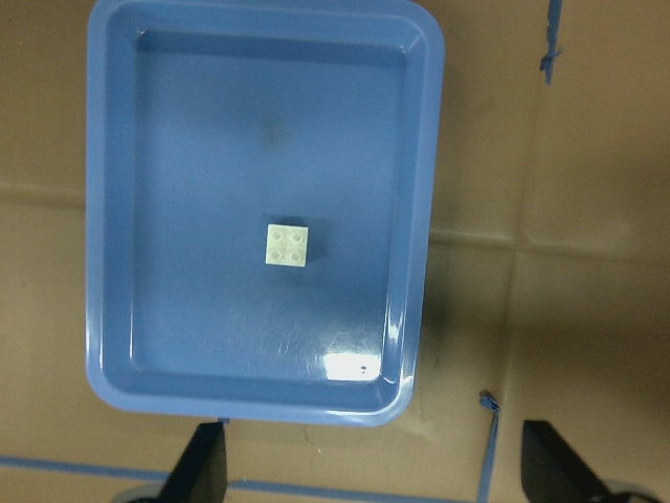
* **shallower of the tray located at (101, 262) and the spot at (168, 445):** tray located at (101, 262)
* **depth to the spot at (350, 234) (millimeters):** 417
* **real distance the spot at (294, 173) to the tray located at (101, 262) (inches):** 6.7
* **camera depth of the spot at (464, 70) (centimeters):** 40.8
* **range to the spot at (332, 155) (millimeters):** 409
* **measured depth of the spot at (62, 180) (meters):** 0.418
